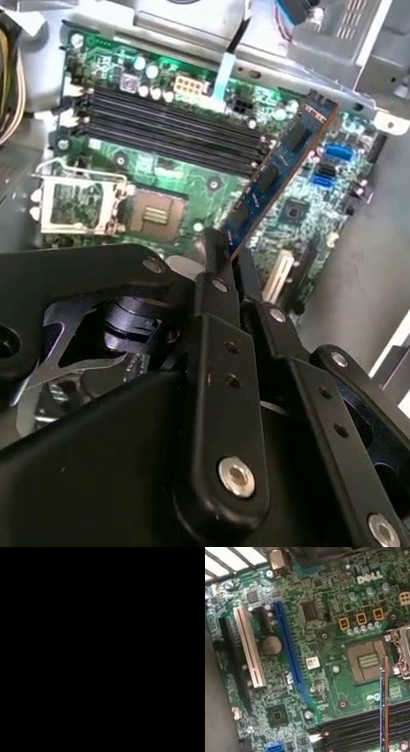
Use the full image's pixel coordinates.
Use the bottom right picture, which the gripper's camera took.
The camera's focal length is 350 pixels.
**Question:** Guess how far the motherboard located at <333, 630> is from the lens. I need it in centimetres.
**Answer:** 37.3 centimetres

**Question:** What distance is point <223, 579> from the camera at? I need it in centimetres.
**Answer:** 40.1 centimetres

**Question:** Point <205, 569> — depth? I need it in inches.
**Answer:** 14.8 inches

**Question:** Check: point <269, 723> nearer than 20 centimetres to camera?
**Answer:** no

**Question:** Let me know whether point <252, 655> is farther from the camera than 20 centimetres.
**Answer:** yes

